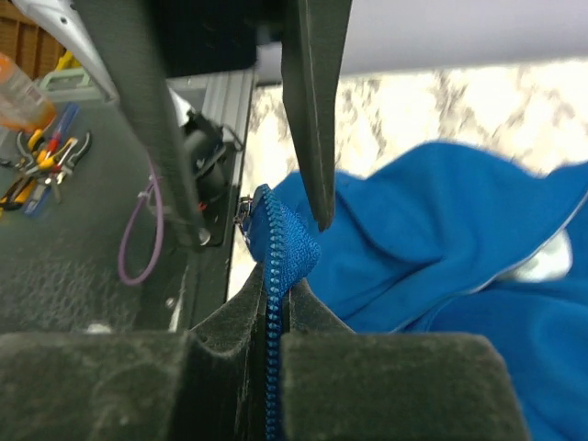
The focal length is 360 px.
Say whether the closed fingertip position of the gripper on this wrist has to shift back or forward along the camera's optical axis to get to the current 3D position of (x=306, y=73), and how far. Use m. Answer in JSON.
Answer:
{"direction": "back", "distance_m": 0.042}

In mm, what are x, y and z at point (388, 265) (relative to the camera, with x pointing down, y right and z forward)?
(47, 100, 394)

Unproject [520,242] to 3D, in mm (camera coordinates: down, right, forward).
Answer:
(20, 235, 374)

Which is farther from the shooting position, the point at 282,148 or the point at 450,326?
the point at 282,148

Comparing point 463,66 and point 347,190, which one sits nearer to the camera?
point 347,190

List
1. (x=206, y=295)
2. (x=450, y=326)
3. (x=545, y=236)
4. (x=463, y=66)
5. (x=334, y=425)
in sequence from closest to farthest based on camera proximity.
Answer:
(x=334, y=425) < (x=450, y=326) < (x=545, y=236) < (x=206, y=295) < (x=463, y=66)

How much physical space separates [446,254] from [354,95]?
37.5 centimetres

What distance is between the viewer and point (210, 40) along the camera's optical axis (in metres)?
0.139

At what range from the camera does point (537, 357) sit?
275mm

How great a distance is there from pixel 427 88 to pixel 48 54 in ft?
6.512

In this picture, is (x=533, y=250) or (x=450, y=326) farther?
(x=533, y=250)

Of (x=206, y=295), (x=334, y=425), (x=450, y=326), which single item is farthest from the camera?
(x=206, y=295)

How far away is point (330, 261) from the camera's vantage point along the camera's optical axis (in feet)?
1.391

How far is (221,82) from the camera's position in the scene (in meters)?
0.711

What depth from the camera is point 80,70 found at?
2.615 ft

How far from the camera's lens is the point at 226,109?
2.200 feet

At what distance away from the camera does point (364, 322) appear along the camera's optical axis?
1.301 ft

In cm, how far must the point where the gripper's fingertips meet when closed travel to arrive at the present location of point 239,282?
36.2

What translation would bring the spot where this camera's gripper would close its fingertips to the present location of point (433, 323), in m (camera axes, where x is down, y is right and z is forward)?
(0.081, 0.142, 0.209)

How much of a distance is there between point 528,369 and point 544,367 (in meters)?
0.011

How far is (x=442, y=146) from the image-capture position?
43.3 centimetres

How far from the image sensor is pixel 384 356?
0.032 meters

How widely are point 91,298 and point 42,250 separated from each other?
14.0 cm

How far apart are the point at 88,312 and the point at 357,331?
1.241 ft

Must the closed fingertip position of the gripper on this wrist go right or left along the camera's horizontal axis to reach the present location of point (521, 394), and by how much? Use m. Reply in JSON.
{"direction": "right", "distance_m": 0.180}

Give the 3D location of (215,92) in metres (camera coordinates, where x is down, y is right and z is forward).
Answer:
(-0.255, -0.159, 0.700)

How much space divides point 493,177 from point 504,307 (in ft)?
0.525
